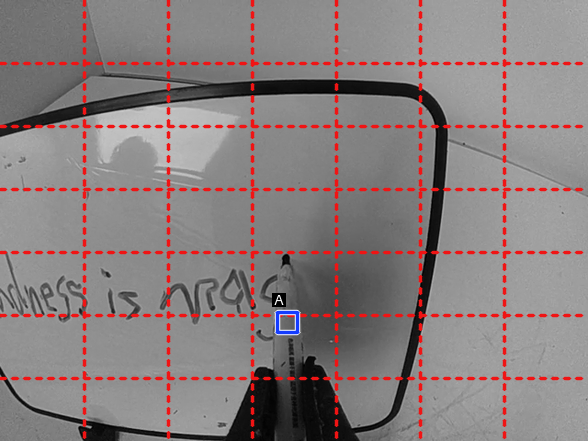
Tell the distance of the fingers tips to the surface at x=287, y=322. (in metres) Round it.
About 0.02 m.
